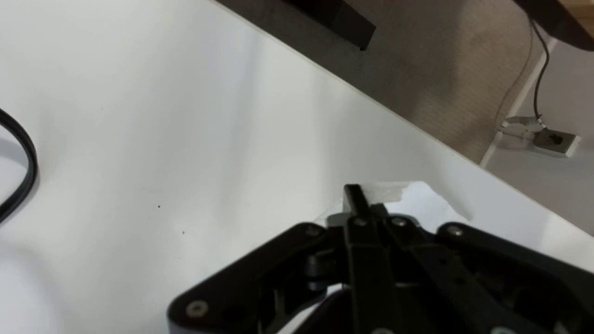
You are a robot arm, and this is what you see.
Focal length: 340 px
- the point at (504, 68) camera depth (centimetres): 128.5
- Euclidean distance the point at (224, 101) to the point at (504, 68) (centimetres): 138.5
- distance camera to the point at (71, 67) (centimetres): 19.0
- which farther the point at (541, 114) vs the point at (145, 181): point at (541, 114)
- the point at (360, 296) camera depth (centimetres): 8.0
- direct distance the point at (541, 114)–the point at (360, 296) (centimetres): 150.6
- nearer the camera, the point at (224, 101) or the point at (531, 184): point at (224, 101)
